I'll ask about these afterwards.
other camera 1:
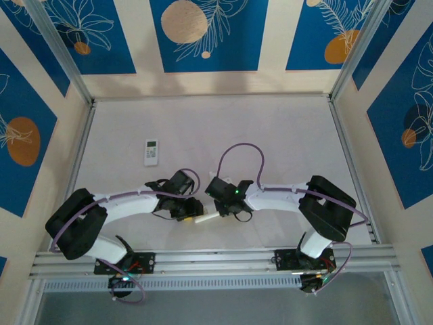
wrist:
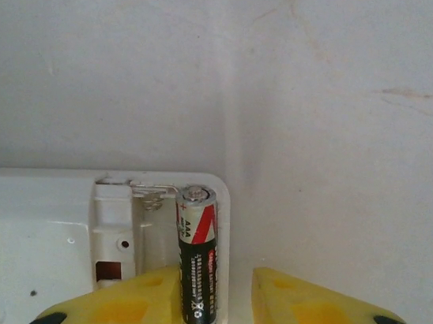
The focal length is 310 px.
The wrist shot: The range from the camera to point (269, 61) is 9.0 centimetres.
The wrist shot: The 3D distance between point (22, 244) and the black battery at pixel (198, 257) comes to 4.7 centimetres.
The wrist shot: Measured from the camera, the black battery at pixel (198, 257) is 8.3 centimetres away.
